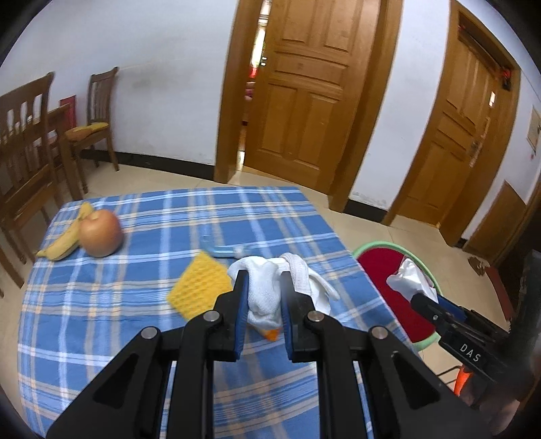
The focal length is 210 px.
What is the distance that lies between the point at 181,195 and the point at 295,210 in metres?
0.23

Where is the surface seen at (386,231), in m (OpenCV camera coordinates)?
(0.904, 0.061, 1.413)

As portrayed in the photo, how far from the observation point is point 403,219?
1.62 metres

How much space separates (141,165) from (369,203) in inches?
74.60

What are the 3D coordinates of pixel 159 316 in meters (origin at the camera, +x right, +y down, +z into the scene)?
(-0.125, 0.107, 0.200)

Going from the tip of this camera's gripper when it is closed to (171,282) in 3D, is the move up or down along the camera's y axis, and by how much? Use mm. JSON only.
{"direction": "down", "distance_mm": 42}

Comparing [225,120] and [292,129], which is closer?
[225,120]

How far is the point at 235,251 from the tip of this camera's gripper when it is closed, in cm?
16.4

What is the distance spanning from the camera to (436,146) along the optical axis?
1.21 meters

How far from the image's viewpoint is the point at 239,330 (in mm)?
73

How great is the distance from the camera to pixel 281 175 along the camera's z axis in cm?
170.1

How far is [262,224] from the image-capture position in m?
0.37

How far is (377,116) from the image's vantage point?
3.354ft

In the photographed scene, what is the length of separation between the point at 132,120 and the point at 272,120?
1.16m

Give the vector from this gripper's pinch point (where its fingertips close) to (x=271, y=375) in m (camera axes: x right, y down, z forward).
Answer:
(0.003, 0.124, 0.045)

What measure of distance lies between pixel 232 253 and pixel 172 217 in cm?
13.4

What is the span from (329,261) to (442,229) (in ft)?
6.89

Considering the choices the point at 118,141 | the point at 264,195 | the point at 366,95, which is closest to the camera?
the point at 264,195

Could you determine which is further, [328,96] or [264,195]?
[328,96]

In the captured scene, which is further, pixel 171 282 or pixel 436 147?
pixel 436 147

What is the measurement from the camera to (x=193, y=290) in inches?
8.04

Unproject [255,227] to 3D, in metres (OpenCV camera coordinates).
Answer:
(-0.022, 0.007, 0.355)

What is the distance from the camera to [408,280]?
0.17 metres

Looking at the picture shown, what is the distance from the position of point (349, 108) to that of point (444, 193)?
4.111 feet

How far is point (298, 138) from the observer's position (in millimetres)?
1497

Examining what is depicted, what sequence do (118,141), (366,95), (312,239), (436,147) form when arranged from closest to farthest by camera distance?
1. (312,239)
2. (366,95)
3. (436,147)
4. (118,141)

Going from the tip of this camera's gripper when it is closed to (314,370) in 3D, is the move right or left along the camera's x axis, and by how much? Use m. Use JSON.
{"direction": "right", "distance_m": 0.051}
